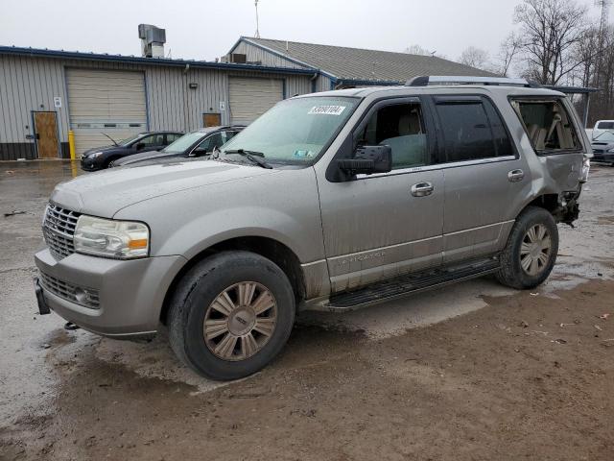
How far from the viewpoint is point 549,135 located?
5410mm

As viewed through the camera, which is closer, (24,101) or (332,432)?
(332,432)

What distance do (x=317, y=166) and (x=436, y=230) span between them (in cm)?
128

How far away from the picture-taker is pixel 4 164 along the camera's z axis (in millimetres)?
22031

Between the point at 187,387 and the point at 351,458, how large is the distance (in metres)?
1.27

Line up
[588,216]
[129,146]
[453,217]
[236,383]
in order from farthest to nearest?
[129,146]
[588,216]
[453,217]
[236,383]

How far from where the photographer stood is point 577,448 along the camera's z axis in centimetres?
272

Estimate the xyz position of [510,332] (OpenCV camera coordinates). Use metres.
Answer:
(1.68, 0.84, 4.24)

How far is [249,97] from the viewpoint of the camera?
28891mm

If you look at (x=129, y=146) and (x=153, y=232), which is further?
(x=129, y=146)

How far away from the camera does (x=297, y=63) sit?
31.0 m

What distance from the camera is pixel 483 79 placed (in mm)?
5070

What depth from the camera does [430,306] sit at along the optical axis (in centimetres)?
486

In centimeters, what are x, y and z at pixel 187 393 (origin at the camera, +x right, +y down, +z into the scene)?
(-77, 105, 332)

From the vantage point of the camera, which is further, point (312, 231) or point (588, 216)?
point (588, 216)

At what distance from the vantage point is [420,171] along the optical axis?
4.16m

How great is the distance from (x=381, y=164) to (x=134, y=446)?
2.32 meters

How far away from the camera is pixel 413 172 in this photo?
4121 millimetres

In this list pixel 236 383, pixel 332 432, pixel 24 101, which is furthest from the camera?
pixel 24 101

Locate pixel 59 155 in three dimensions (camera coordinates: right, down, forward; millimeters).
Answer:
(-11732, -3563, 24328)

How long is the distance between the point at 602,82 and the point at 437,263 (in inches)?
2637

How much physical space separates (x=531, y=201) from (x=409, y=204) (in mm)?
1769

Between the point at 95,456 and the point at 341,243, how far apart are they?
205cm
